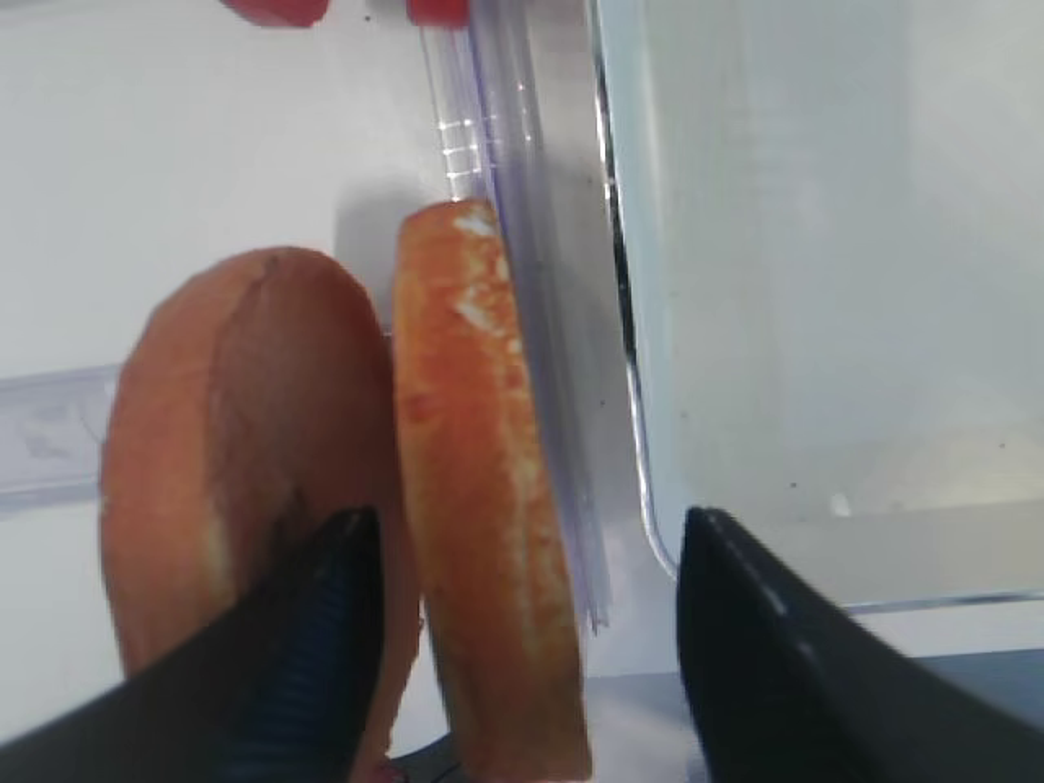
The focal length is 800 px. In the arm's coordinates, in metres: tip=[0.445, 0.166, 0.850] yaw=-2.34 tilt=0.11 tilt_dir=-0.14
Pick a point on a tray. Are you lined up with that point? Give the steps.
Tray: at (816, 243)
Where the gripper would land: (530, 539)
Offset right in the picture ≈ 0.059 m
Offset up in the picture ≈ 0.034 m
Picture right, in the arm's axes = (cos(yaw), sin(yaw)) = (cos(-2.34), sin(-2.34)) = (-0.696, -0.718)
Picture up, in the arm's axes = (-sin(yaw), cos(yaw)) = (0.718, -0.696)
Move = offset right × picture right + offset up × picture up = 0.059 × (-0.696, -0.718) + 0.034 × (0.718, -0.696) = (-0.017, -0.066) m
Goal = tip + move = (0.445, 0.166) + (-0.017, -0.066) = (0.428, 0.100) m
Distance to move = √((-0.017)² + (-0.066)²) = 0.068 m
Lined up (within 0.02 m)? 0.068 ≥ 0.02, so no
